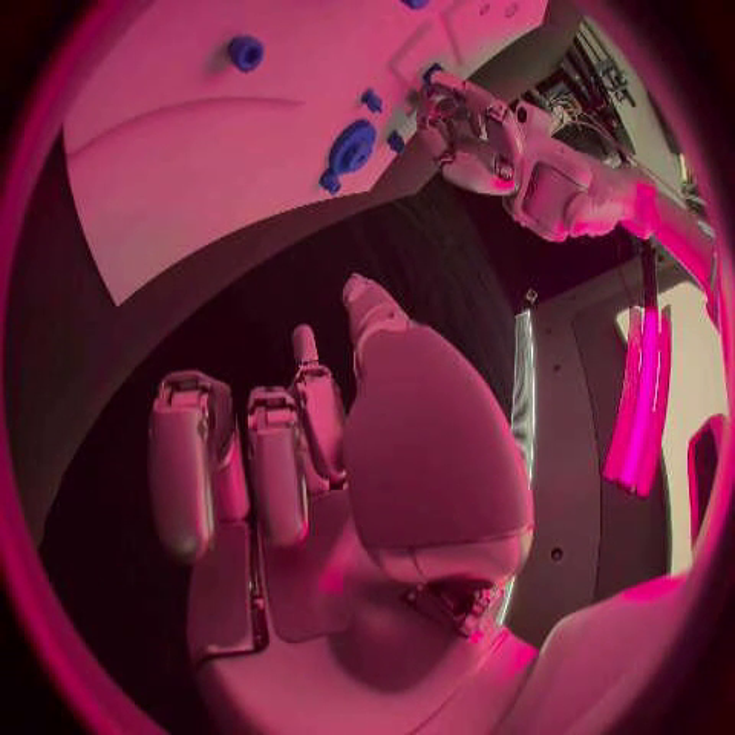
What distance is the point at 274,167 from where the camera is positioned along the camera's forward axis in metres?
0.137

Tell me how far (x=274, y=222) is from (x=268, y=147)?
113mm

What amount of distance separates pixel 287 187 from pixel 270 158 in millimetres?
51

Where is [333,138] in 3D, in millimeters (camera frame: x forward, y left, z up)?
(154, 29, 182)

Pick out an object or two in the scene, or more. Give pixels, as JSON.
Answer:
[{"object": "task board", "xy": [199, 170]}, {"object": "blue peg", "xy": [244, 52]}]

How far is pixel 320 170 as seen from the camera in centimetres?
18.9

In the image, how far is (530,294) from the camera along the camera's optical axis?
1.961 m

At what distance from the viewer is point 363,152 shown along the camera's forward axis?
18.0cm

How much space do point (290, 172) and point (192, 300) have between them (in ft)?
0.519

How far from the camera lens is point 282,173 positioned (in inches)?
5.90

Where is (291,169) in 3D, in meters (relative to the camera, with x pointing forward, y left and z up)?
(0.154, 0.067, 0.151)

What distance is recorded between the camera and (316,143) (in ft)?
0.478

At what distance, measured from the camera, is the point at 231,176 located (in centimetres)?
10.9

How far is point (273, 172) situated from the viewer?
0.459ft

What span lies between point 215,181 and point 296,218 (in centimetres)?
16.4
